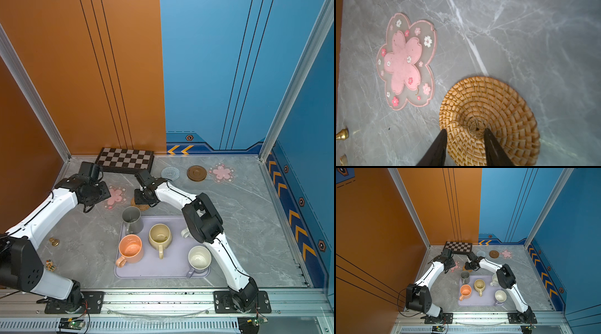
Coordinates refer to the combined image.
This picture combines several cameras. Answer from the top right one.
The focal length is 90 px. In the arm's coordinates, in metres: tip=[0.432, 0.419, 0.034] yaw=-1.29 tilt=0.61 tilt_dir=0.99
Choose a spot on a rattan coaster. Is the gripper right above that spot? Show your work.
Rattan coaster: at (501, 103)
Where the gripper would land: (470, 129)
Gap right in the image ≈ 0.033 m
Gap up in the image ≈ 0.031 m
Image right, in the arm's axes = (cos(yaw), sin(yaw)) = (cos(-1.29), sin(-1.29)) = (0.277, -0.961)
Image up, in the arm's axes = (-sin(yaw), cos(yaw)) = (0.961, 0.277)
Move = gap right * image right + gap up * image up = 0.033 * (0.277, -0.961) + 0.031 * (0.961, 0.277) = (0.039, -0.023) m
New position = tip + move = (0.432, 0.419) + (0.039, -0.023) = (0.471, 0.396) m
Length of the move = sqrt(0.039^2 + (-0.023)^2) = 0.045 m
Lined up (within 0.02 m)? 0.045 >= 0.02, so no
